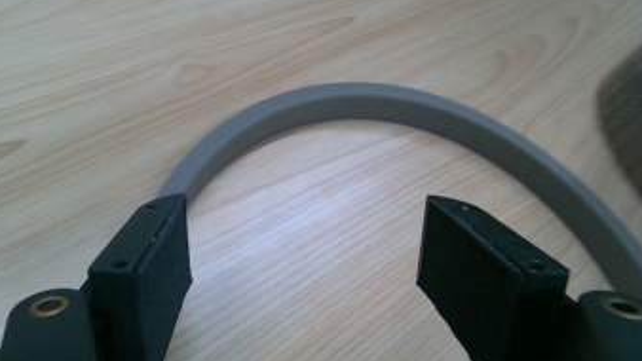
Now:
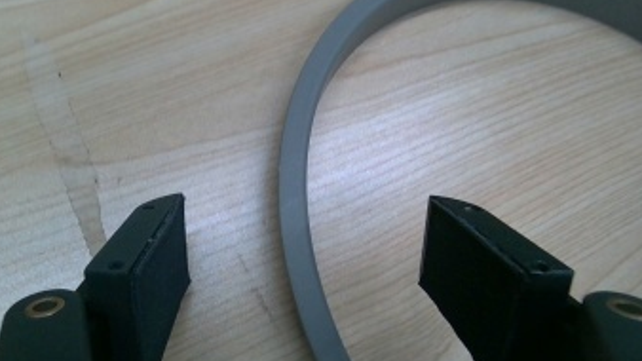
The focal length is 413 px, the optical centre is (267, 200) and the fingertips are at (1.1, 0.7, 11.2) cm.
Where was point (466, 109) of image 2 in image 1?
[316, 231]
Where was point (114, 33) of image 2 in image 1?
out of view
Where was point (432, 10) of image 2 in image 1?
[278, 139]
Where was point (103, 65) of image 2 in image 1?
out of view
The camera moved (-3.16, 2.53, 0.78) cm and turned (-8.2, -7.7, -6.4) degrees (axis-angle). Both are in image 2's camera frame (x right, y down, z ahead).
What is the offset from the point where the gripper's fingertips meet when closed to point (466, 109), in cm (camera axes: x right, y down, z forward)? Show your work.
Same point in image 1: (316, 231)
Lens distortion: small
Corrected for the turn = (316, 231) rotated by (8.2, 7.7, 6.4) degrees = (373, 180)
Parallax in x = 373 - 466 = -93 px
Pixels from centre = 373 - 267 = 106 px
Depth = (focal length * move right - pixels from centre * move ahead) / parallax = (413 * (-3.16) - 106 * 0.78) / (-93) = (-1305.08 - 82.68) / (-93) = -1387.76 / (-93) = 14.9 cm
Right of the camera = (x - centre x) * depth / focal length = (466 - 267) * 14.9 / 413 = 7.2 cm
Down from the camera = (y - centre y) * depth / focal length = (109 - 200) * 14.9 / 413 = -3.3 cm
Offset = (right, down, depth) - fingertips = (7.2, -3.3, 14.9) - (1.1, 0.7, 11.2) = (6.1, -4.0, 3.7) cm
Between the fingers? no
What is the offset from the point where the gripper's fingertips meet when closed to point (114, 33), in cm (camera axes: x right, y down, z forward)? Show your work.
Same point in image 1: out of view, so can't triangulate
Depth: about 13.5 cm
Right of the camera = (x - centre x) * depth / focal length = (114 - 267) * 13.5 / 413 = -5.0 cm
Down from the camera = (y - centre y) * depth / focal length = (33 - 200) * 13.5 / 413 = -5.5 cm
Offset = (right, down, depth) - fingertips = (-5.0, -5.5, 13.5) - (1.1, 0.7, 11.2) = (-6.1, -6.2, 2.3) cm
Between the fingers? no
